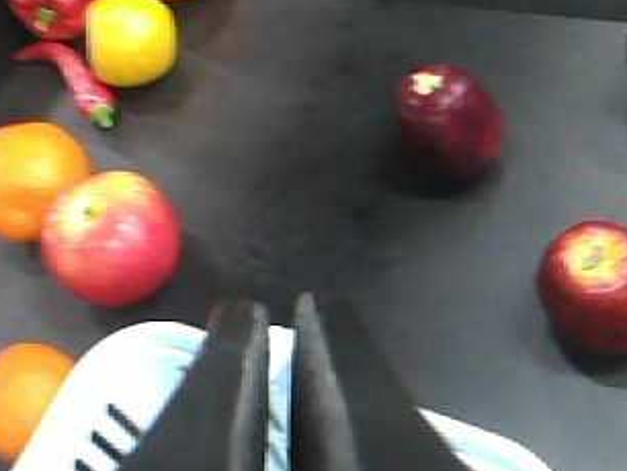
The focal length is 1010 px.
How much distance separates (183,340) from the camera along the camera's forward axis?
569 mm

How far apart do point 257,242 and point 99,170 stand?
17.1 centimetres

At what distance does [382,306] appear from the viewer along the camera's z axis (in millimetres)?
705

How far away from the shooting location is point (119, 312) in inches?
30.12

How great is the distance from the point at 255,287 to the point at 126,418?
0.583 ft

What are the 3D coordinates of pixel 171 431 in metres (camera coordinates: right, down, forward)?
(-0.012, 0.017, 0.089)

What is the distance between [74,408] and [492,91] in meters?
0.398

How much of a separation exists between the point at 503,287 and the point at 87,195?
0.970 ft

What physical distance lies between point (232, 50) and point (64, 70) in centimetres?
15.4

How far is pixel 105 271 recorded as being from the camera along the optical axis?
0.705 m

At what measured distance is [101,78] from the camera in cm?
85.8

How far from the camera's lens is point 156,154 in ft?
2.758

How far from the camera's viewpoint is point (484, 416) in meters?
0.642

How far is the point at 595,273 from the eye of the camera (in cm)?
58.8

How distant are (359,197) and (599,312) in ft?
0.738

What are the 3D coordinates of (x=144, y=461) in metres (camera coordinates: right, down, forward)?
(-0.014, 0.018, 0.084)

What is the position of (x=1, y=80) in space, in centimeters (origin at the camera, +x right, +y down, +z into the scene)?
(-29.6, -14.6, 94.0)

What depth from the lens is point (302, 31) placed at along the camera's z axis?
87.5 cm

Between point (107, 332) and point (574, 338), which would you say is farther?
point (107, 332)

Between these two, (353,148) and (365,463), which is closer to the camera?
(365,463)

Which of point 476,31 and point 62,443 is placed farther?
point 476,31

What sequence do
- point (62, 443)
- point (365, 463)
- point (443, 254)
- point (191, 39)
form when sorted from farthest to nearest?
point (191, 39) > point (443, 254) > point (62, 443) > point (365, 463)

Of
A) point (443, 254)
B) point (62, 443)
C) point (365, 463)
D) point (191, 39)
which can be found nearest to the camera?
point (365, 463)
